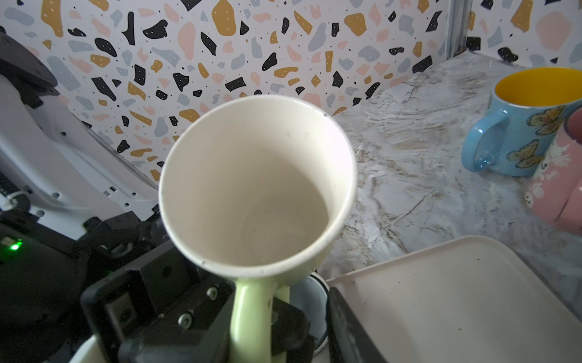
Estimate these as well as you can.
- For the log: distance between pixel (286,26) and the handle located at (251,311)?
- 596mm
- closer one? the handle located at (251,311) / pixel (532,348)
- The handle located at (251,311)
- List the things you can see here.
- There is a white-rimmed cup with a pale green handle in front of the gripper, a blue mug with butterflies, part of a pink mug, a pale tray and a marble-patterned surface.
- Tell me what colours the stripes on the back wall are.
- The back wall has no stripes; it has scattered terrazzo-like chips in black, orange, pink and grey on a pale background.
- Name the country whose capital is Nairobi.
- Kenya
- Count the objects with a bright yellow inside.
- Just one
